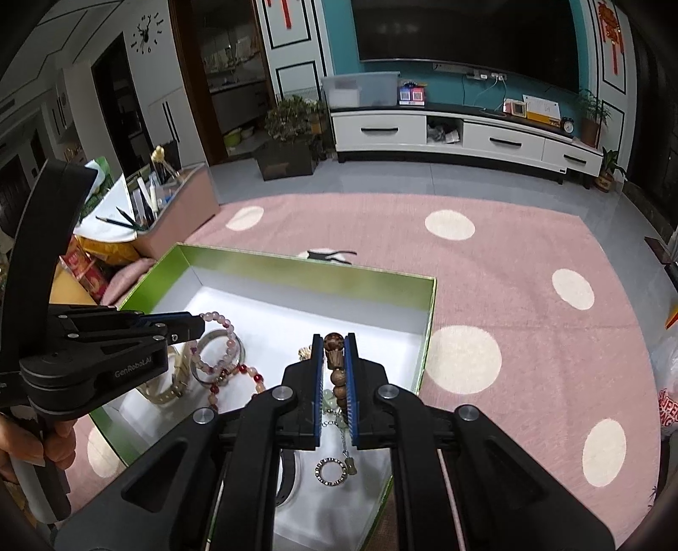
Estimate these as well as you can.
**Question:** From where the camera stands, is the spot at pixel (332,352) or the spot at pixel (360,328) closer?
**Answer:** spot at pixel (332,352)

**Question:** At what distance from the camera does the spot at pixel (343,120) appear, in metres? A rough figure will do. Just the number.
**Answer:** 1.5

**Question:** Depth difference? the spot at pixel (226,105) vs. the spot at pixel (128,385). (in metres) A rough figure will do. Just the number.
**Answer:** 2.3

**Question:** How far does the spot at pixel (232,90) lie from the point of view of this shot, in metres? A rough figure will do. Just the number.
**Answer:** 2.4

